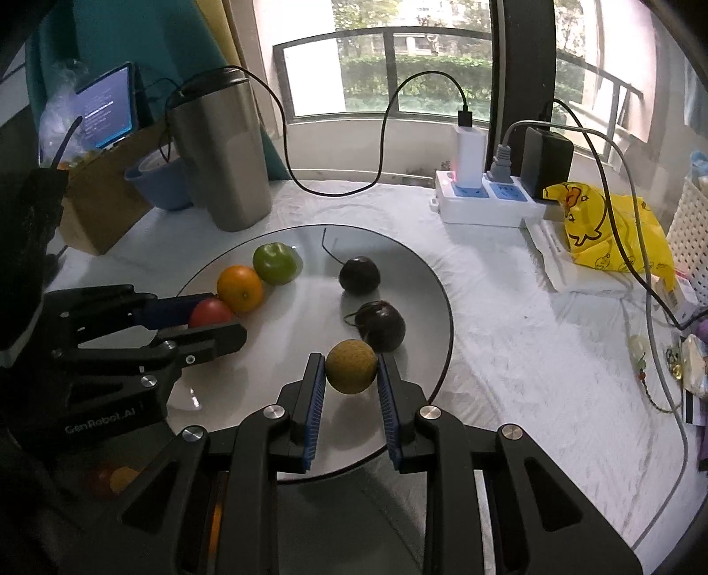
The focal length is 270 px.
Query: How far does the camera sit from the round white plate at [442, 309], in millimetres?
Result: 136mm or so.
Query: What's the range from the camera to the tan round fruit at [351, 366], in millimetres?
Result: The depth is 112mm.
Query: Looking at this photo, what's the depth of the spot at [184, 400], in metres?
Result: About 0.124m from the camera.
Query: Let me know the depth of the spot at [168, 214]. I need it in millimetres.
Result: About 331mm.
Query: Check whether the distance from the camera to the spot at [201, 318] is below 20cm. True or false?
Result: True
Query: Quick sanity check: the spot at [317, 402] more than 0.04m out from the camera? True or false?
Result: True
